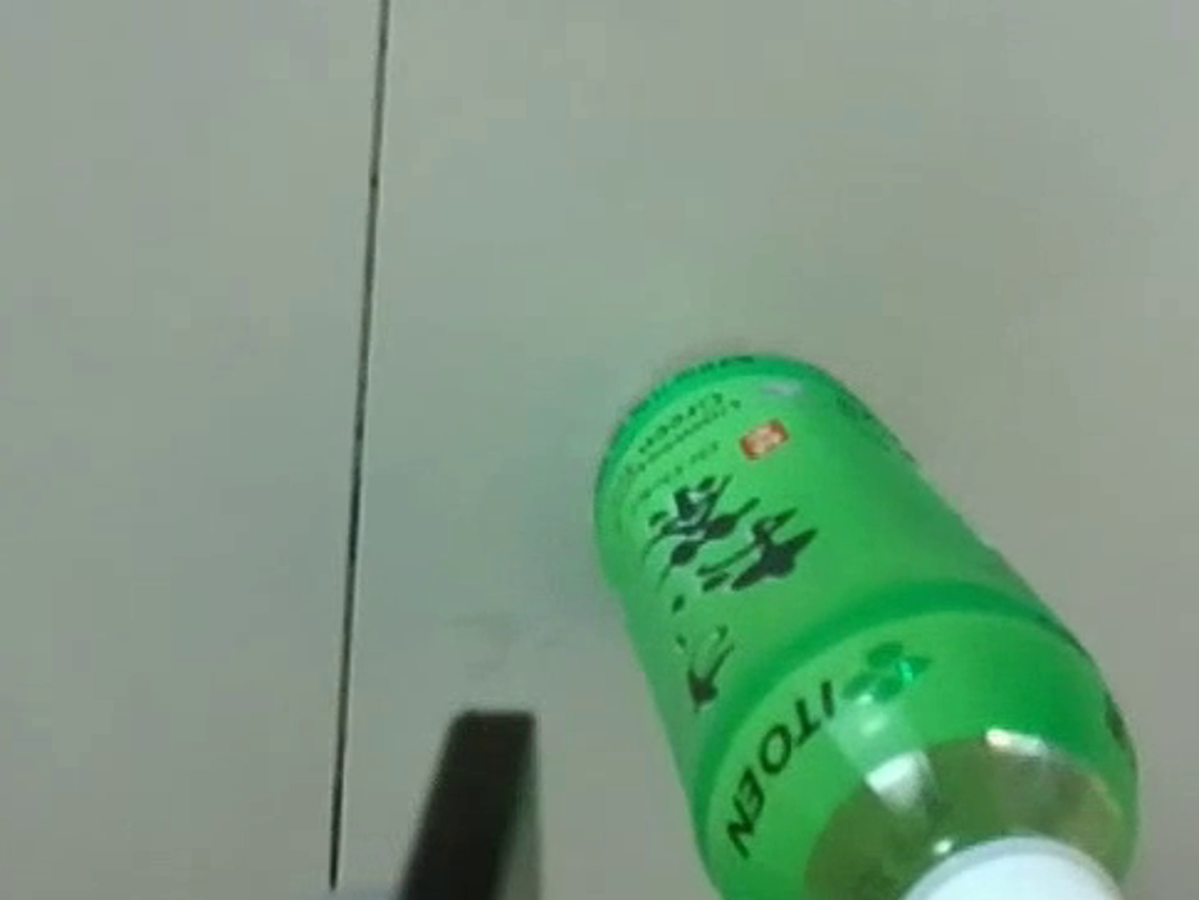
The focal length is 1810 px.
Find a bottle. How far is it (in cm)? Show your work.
Position in the image: (876, 688)
Edges: (724, 899), (1051, 616)
Size in the image = √((1051 − 724)² + (899 − 616)²) = 432 px
True size ≈ 6.4 cm
Depth = focal length × true size ÷ size in the image = 1810 × 6.4 ÷ 432 = 26.8 cm
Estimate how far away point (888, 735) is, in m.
0.253
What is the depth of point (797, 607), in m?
0.281
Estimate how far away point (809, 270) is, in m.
0.395
